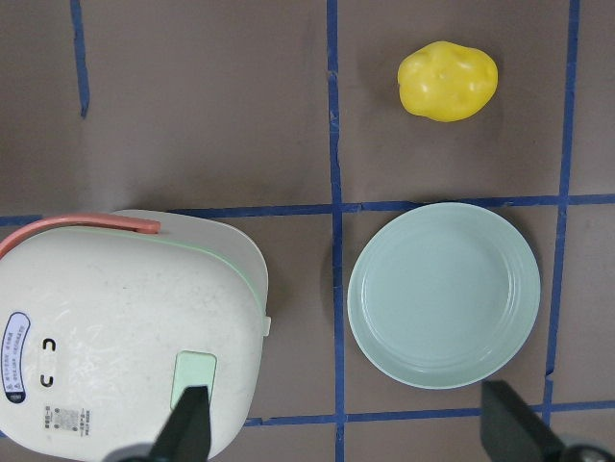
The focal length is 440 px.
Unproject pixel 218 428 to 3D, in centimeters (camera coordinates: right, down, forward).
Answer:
(-6.4, 13.6, 30.2)

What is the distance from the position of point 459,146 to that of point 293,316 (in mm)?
248

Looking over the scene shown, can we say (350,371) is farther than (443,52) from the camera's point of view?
Yes

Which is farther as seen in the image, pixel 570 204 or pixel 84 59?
pixel 570 204

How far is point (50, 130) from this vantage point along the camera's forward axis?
43.8 centimetres

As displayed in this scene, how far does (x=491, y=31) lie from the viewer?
1.420 ft

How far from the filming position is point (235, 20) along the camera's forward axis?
0.426 m

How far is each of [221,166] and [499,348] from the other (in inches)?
13.81

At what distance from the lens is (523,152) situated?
454mm

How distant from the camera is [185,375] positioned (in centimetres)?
29.0

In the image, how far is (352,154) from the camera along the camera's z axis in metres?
0.450

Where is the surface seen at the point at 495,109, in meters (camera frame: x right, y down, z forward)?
(0.183, -0.119, 0.446)

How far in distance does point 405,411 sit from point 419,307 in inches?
5.03

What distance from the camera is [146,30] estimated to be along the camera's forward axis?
0.425 metres

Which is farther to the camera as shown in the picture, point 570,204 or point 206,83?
point 570,204

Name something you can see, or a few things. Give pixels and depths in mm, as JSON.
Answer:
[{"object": "cooker", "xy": [125, 326], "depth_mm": 283}]

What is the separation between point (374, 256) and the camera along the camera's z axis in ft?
1.487

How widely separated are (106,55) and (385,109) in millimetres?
277
